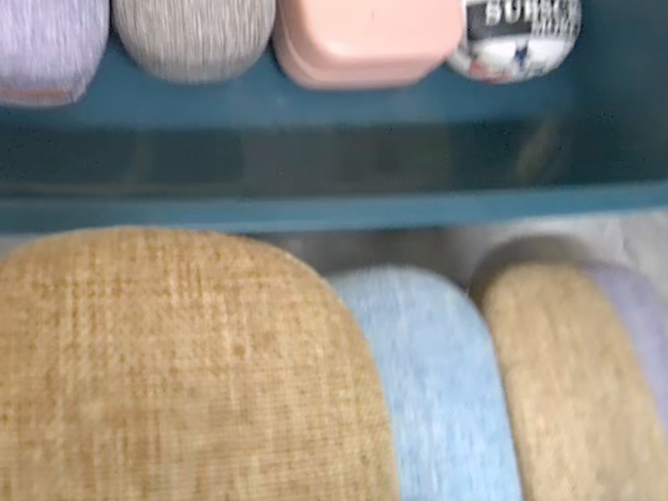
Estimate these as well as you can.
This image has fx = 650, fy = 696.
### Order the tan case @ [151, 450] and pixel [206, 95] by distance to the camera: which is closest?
the tan case @ [151, 450]

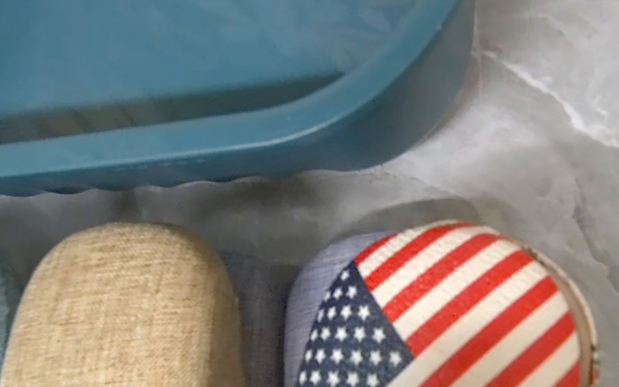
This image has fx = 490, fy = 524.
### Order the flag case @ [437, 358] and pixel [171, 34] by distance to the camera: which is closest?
the flag case @ [437, 358]

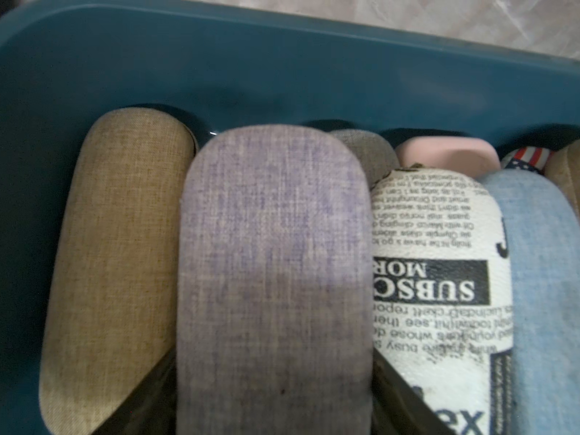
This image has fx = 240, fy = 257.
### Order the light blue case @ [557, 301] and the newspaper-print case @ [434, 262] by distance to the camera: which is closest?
the newspaper-print case

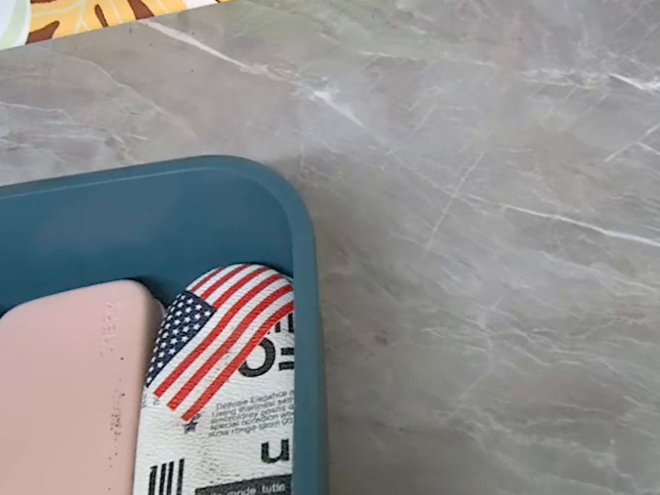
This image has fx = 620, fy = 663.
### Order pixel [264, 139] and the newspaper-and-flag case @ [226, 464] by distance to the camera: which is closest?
the newspaper-and-flag case @ [226, 464]

